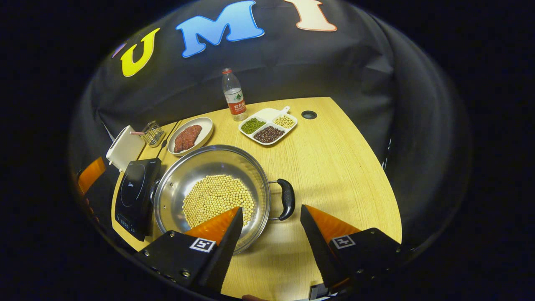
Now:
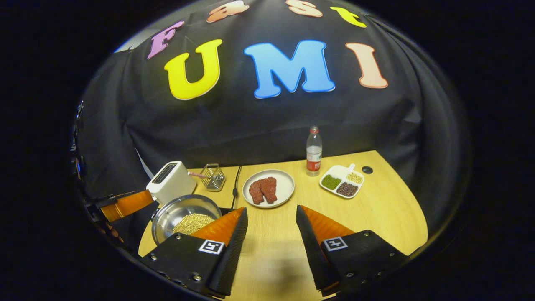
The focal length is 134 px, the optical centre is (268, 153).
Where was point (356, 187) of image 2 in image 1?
[282, 132]
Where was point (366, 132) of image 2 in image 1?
[312, 74]
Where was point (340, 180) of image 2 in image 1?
[264, 124]
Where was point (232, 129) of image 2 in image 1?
[166, 87]
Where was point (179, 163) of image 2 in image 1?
[127, 127]
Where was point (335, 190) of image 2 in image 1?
[252, 135]
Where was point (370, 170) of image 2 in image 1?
[313, 116]
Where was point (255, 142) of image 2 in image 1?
[187, 95]
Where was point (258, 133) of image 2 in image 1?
[187, 86]
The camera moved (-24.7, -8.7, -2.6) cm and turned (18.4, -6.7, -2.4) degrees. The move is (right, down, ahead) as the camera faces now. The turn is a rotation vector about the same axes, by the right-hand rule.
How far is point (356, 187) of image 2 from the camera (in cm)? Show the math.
In image 1: (282, 132)
Lens distortion: too large to triangulate
Depth by eye ≈ 41.0 cm
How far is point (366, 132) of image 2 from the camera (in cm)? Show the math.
In image 1: (312, 74)
Lens distortion: too large to triangulate
Depth by eye ≈ 54.1 cm
